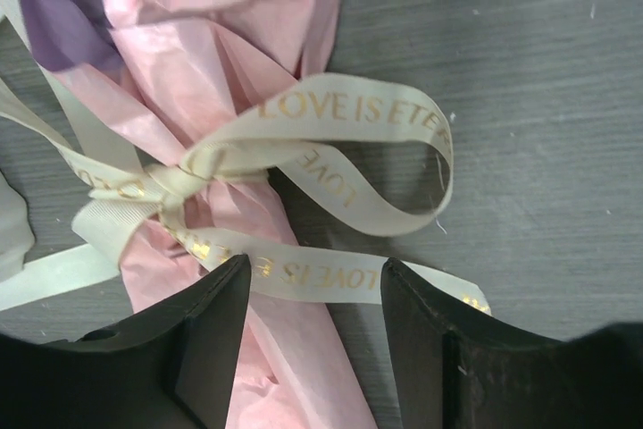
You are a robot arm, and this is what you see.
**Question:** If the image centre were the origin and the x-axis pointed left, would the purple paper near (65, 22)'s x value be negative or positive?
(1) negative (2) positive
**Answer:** 2

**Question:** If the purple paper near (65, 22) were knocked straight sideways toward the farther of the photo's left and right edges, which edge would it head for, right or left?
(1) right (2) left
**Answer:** 1

